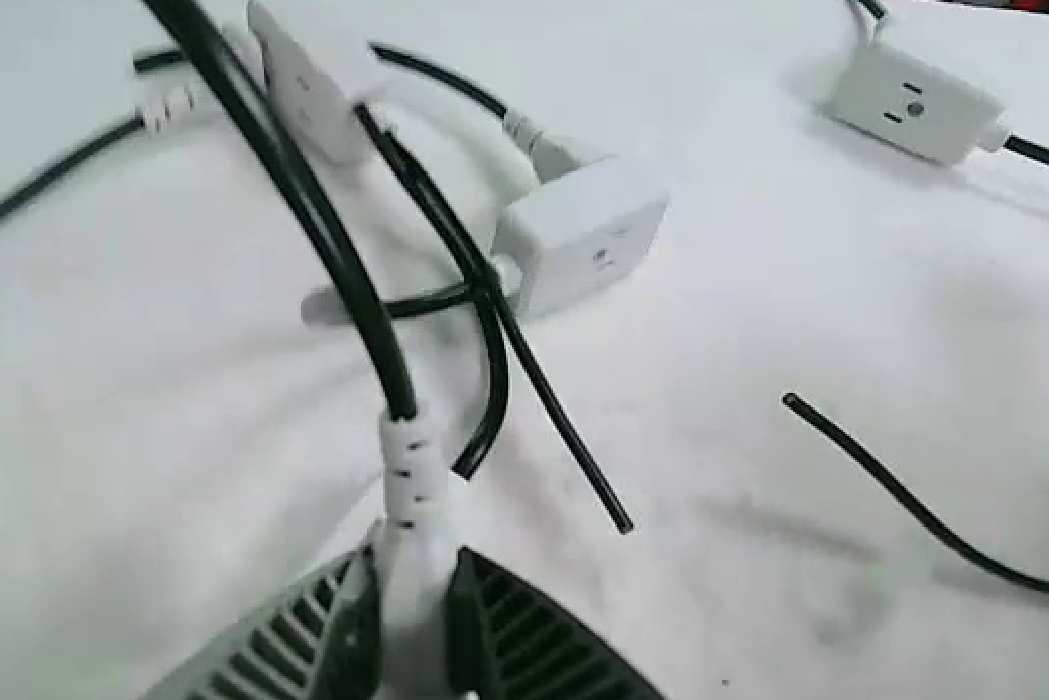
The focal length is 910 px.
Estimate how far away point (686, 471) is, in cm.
23.6
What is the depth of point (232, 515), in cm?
20.5
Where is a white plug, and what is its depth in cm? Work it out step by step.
Location: (902, 99)
Opposite edges: (851, 64), (972, 148)
Size in pixels = sqrt((972 - 851)^2 + (148 - 64)^2) = 147 px
True size: about 5.2 cm
Depth = focal length * true size / size in pixels = 910 * 5.2 / 147 = 32.2 cm
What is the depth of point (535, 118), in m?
0.310
